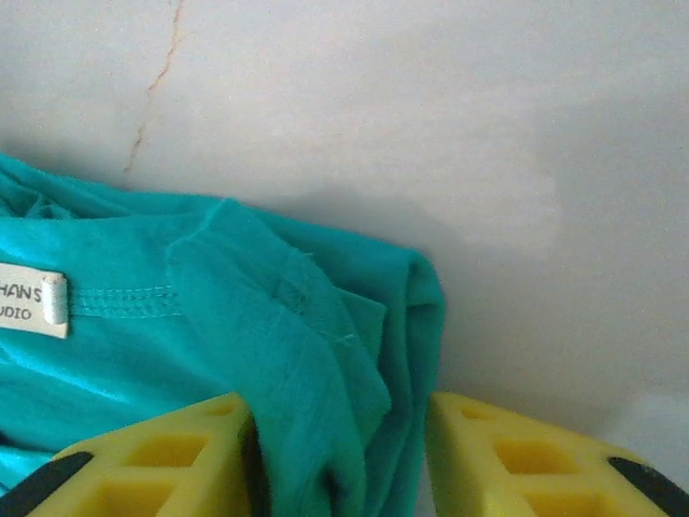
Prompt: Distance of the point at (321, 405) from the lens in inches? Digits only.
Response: 2.7

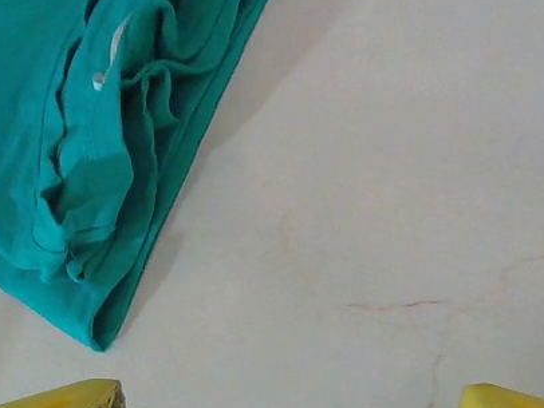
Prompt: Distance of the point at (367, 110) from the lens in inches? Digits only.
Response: 8.2

